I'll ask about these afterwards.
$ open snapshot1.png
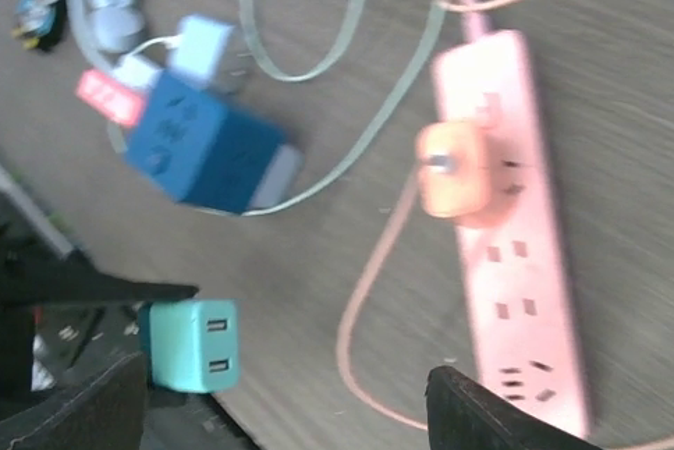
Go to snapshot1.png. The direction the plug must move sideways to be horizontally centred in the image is right.
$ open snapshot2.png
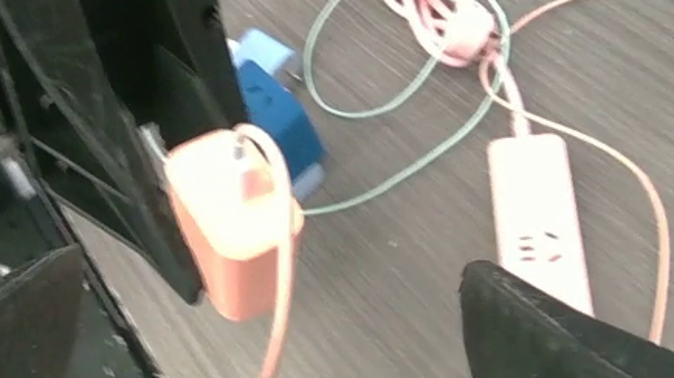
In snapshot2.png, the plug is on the left.
